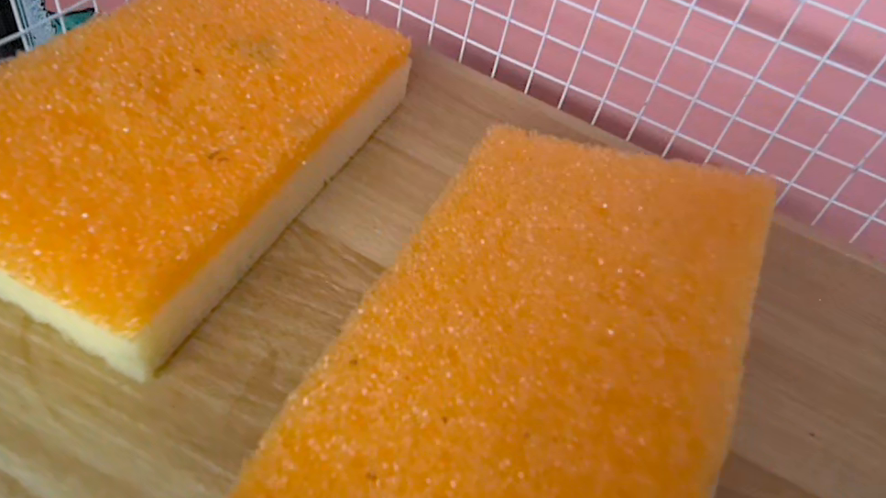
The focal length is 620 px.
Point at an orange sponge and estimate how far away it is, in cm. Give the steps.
Pixel: (506, 376)
Edges: (282, 409), (716, 481)
Size in pixels = √((716 − 282)² + (481 − 409)²) = 440 px
Real size ≈ 6.9 cm
Depth = focal length × real size ÷ size in pixels = 620 × 6.9 ÷ 440 = 9.7 cm
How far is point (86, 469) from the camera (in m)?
0.108
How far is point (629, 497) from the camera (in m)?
0.092
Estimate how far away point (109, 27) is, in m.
0.156
